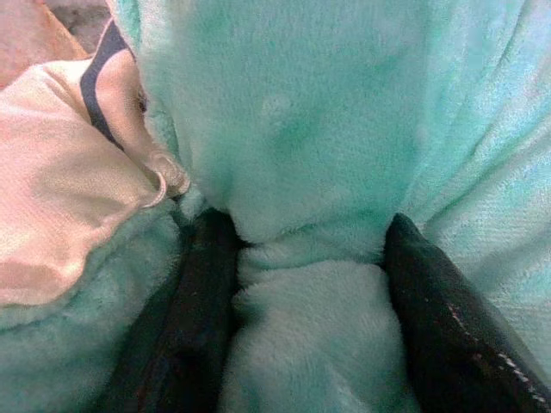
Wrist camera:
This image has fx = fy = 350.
Operator: Quick sanity check: the cream cloth at column 60, row 216 more than 20 cm out from the camera?
Robot: No.
Operator: So how far is the point at column 157, row 69 from the cream cloth at column 60, row 216?
Robot: Approximately 3.8 cm.
Operator: From the camera, how far is the point at column 219, row 158?
Robot: Approximately 7.1 cm.
Operator: Could you estimate how far the point at column 256, row 317 is from the camera?
Robot: Approximately 6.8 cm.
